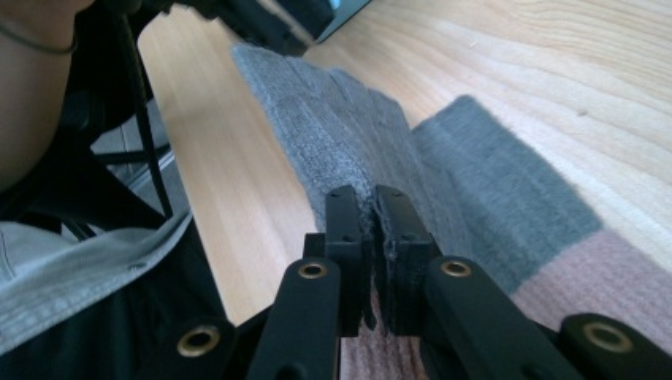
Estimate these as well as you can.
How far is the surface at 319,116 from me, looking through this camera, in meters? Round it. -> about 0.15 m
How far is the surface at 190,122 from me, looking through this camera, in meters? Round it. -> about 0.32 m
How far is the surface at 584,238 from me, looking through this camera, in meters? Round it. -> about 0.16 m
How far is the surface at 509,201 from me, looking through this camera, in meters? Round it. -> about 0.17 m
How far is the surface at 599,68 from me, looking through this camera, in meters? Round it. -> about 0.18 m
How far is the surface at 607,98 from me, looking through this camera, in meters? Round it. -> about 0.18 m
